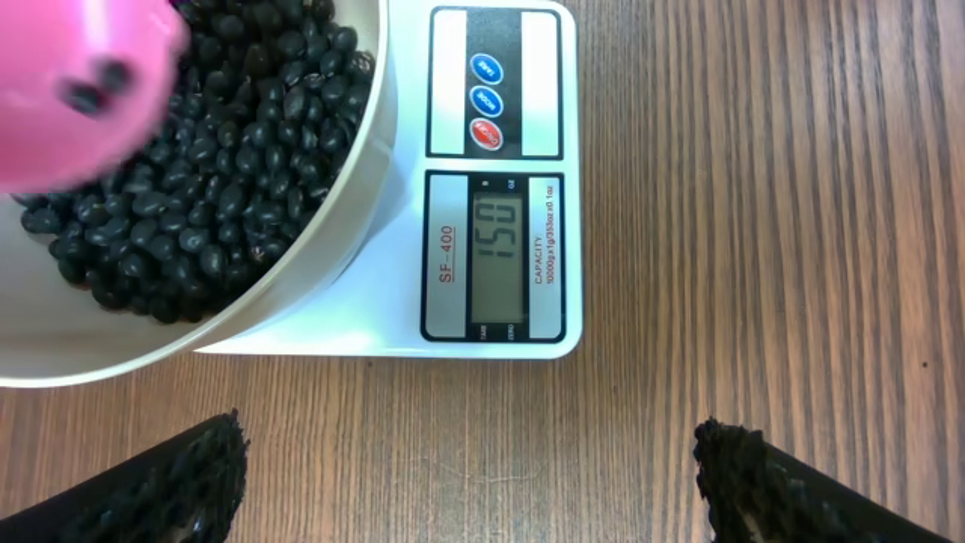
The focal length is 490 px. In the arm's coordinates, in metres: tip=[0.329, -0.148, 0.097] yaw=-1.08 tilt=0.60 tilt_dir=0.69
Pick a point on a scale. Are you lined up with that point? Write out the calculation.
Scale: pixel (457, 287)
Where the gripper would land if lowered straight down: (515, 390)
Gap right in the picture ≈ -0.021 m
Gap up in the picture ≈ 0.041 m
Picture right, in the arm's axes = (cos(yaw), sin(yaw)) = (cos(-1.08), sin(-1.08)) = (0.471, -0.882)
Picture up, in the arm's axes = (-sin(yaw), cos(yaw)) = (0.882, 0.471)
Move = gap right × picture right + gap up × picture up = -0.021 × (0.471, -0.882) + 0.041 × (0.882, 0.471) = (0.026, 0.038) m
Goal = tip + move = (0.329, -0.148) + (0.026, 0.038) = (0.355, -0.110) m
Length of the move = √(0.026² + 0.038²) = 0.046 m
Lined up (within 0.02 m)? 0.046 ≥ 0.02, so no
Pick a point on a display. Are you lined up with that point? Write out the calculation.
Display: pixel (498, 205)
Where the gripper would land if lowered straight down: (515, 390)
Gap right in the picture ≈ -0.006 m
Gap up in the picture ≈ 0.074 m
Picture right, in the arm's axes = (cos(yaw), sin(yaw)) = (cos(-1.08), sin(-1.08)) = (0.471, -0.882)
Picture up, in the arm's axes = (-sin(yaw), cos(yaw)) = (0.882, 0.471)
Move = gap right × picture right + gap up × picture up = -0.006 × (0.471, -0.882) + 0.074 × (0.882, 0.471) = (0.062, 0.040) m
Goal = tip + move = (0.329, -0.148) + (0.062, 0.040) = (0.391, -0.108) m
Length of the move = √(0.062² + 0.040²) = 0.074 m
Lined up (within 0.02 m)? 0.074 ≥ 0.02, so no
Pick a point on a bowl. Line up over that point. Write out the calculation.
Bowl: pixel (71, 344)
Where the gripper would land if lowered straight down: (515, 390)
Gap right in the picture ≈ -0.125 m
Gap up in the picture ≈ 0.017 m
Picture right, in the arm's axes = (cos(yaw), sin(yaw)) = (cos(-1.08), sin(-1.08)) = (0.471, -0.882)
Picture up, in the arm's axes = (-sin(yaw), cos(yaw)) = (0.882, 0.471)
Move = gap right × picture right + gap up × picture up = -0.125 × (0.471, -0.882) + 0.017 × (0.882, 0.471) = (-0.044, 0.118) m
Goal = tip + move = (0.329, -0.148) + (-0.044, 0.118) = (0.285, -0.030) m
Length of the move = √((-0.044)² + 0.118²) = 0.126 m
Lined up already (within 0.02 m)? 0.126 ≥ 0.02, so no
